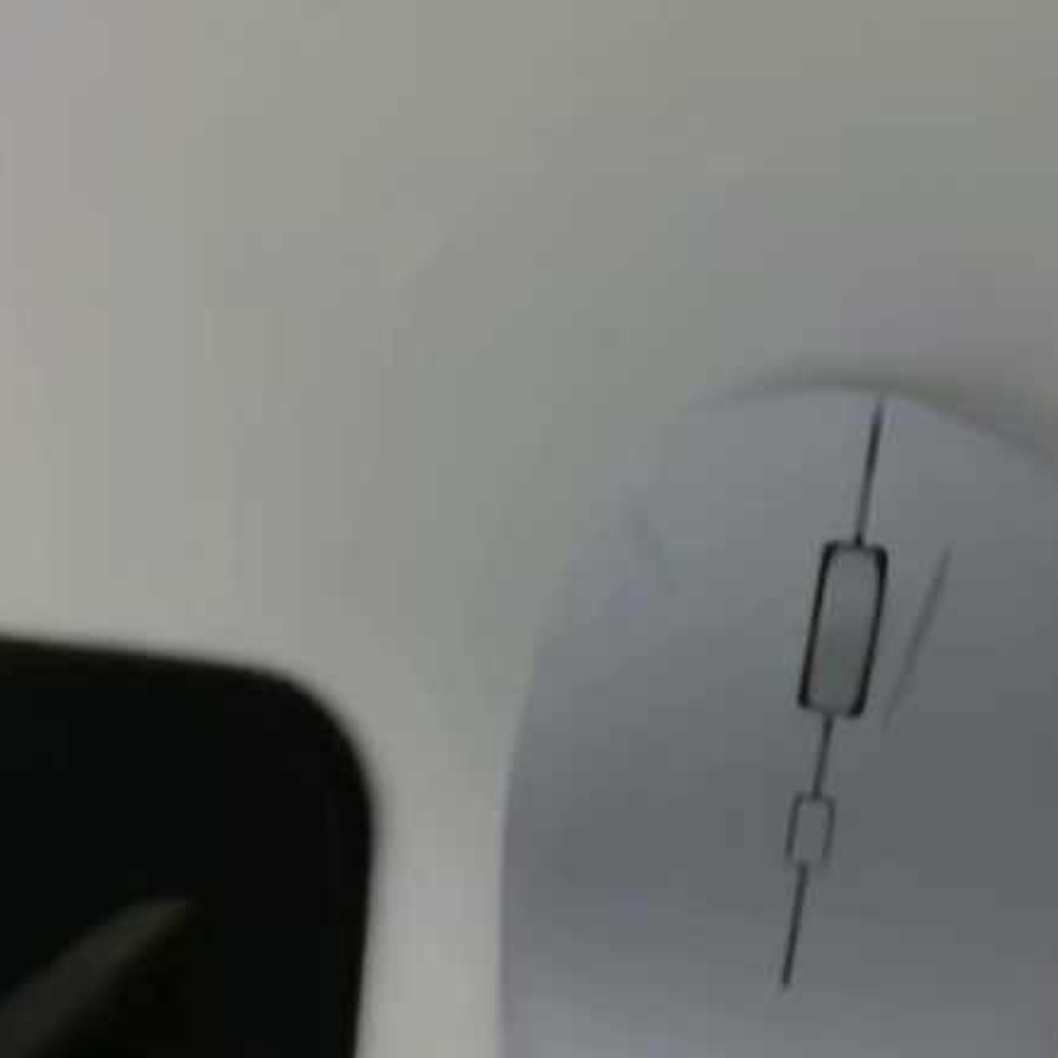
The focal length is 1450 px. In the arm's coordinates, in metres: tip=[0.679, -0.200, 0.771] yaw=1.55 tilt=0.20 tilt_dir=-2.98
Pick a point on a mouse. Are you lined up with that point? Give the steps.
Mouse: at (813, 782)
Going straight down, the gripper lands at: (737, 797)
Error right in the image ~ 0.008 m
Error up in the image ~ 0.001 m
Image right, in the arm's axes = (cos(yaw), sin(yaw)) = (cos(1.55), sin(1.55)) = (0.021, 1.000)
Image up, in the arm's axes = (-sin(yaw), cos(yaw)) = (-1.000, 0.021)
Move = error right * image right + error up * image up = 0.008 * (0.021, 1.000) + 0.001 * (-1.000, 0.021) = (-0.001, 0.008) m
Goal = tip + move = (0.679, -0.200) + (-0.001, 0.008) = (0.678, -0.192) m
Length of the move = sqrt((-0.001)**2 + 0.008**2) = 0.008 m
Lined up (within 0.02 m)? 0.008 < 0.02, so yes
